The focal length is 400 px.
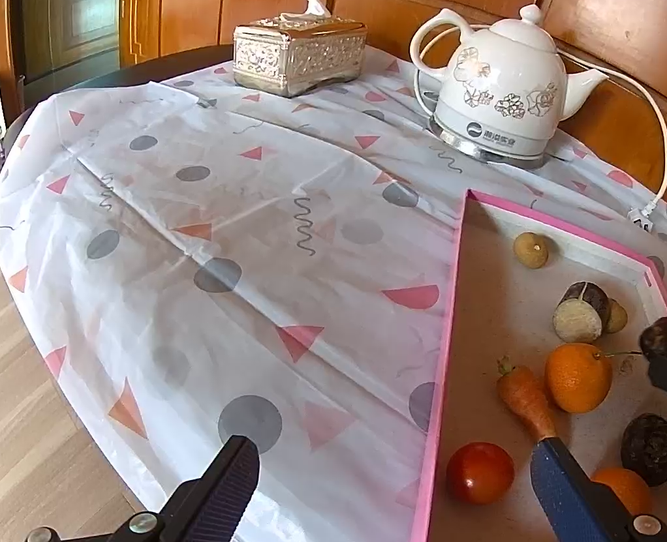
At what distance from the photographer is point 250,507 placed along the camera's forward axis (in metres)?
0.154

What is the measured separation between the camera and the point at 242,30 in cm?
48.2

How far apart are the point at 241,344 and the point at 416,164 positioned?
25.2cm

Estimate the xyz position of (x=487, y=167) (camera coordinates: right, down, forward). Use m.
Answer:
(0.159, -0.114, 0.396)

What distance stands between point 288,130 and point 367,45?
37.6cm

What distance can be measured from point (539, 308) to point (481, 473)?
15.0 cm

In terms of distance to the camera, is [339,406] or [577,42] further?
[577,42]

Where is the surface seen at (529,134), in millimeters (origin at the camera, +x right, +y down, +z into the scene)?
(213, -162, 398)

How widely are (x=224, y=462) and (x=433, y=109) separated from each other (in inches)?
20.06

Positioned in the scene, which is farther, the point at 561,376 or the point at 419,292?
the point at 419,292

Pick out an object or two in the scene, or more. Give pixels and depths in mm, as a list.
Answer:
- dark hairy corm (652, 449): 148 mm
- tomato (479, 472): 140 mm
- white electric kettle (500, 90): 374 mm
- pink-rimmed tray (442, 371): 173 mm
- silver tissue box (298, 51): 469 mm
- carrot (527, 400): 177 mm

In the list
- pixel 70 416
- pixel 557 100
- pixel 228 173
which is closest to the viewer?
pixel 228 173

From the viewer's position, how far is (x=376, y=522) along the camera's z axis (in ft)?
0.481

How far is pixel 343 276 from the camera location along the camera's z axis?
256 mm

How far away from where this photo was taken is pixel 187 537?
2.53 inches

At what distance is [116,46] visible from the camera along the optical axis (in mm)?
2906

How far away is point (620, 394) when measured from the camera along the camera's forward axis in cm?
20.0

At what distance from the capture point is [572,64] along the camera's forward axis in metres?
0.431
